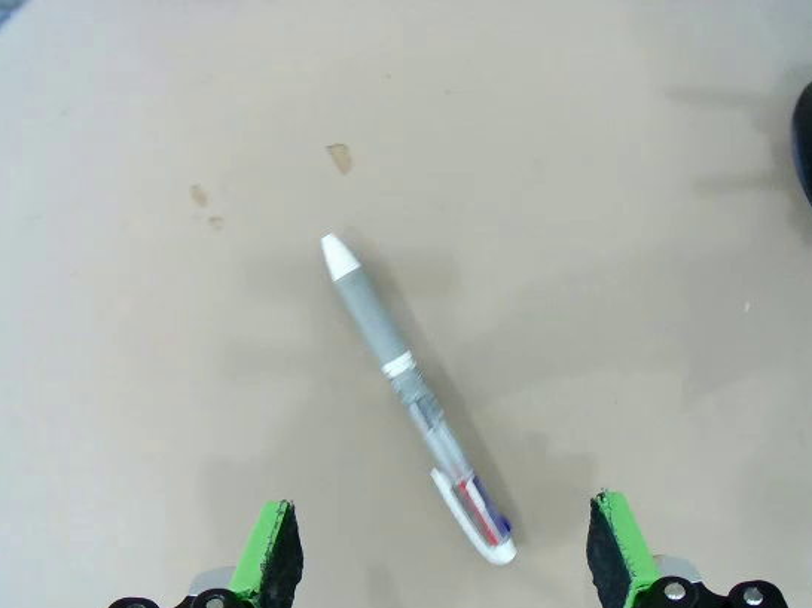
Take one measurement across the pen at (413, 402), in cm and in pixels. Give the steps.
True span ≈ 14.0 cm
Opposite edges: (321, 241), (506, 562)
Apparent span = √((506 - 321)² + (562 - 241)²) = 370 px
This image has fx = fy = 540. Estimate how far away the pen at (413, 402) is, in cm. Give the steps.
Distance from the camera = focal length × true span / apparent span = 540 × 14.0 / 370 = 20.4 cm
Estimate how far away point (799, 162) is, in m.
0.177
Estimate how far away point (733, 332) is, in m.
0.191
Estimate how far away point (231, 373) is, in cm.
20.0
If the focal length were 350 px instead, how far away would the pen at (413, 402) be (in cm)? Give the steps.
Distance from the camera = focal length × true span / apparent span = 350 × 14.0 / 370 = 13.2 cm
